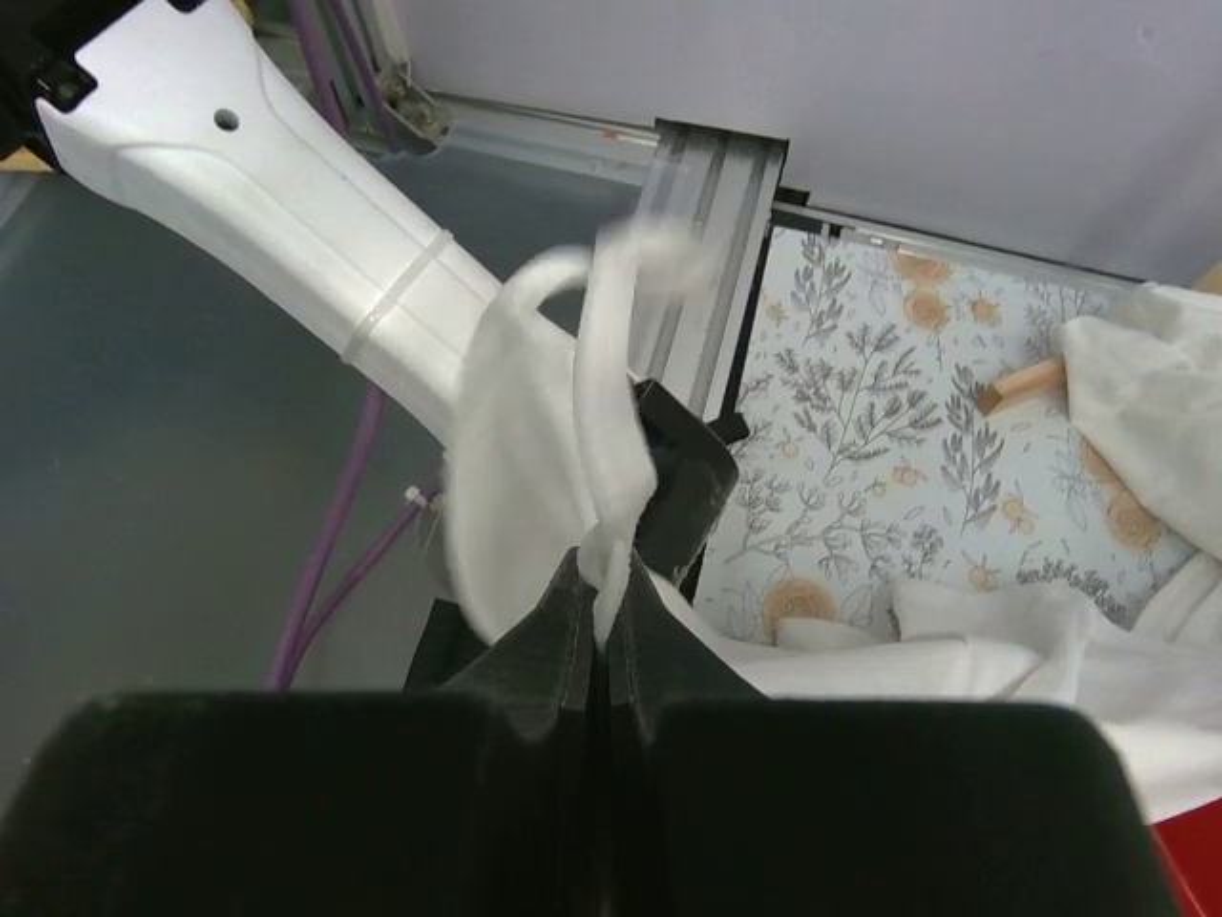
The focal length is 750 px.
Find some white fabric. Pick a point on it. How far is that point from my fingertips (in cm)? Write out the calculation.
Where the fingertips would meet: pixel (604, 563), depth ≈ 14.9 cm
White fabric: pixel (1142, 367), depth ≈ 40.8 cm
Forward = object depth - fingertip depth = 40.8 - 14.9 = 25.9 cm
Right of the fingertips ≈ 29.4 cm
Down from the fingertips ≈ -7.4 cm
Straight-line distance = sqrt(forward^2 + right^2 + down^2) = sqrt(25.9^2 + 29.4^2 + (-7.4)^2) = 39.9 cm
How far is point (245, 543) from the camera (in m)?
0.42
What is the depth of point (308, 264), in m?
0.24
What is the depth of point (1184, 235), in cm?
50.0
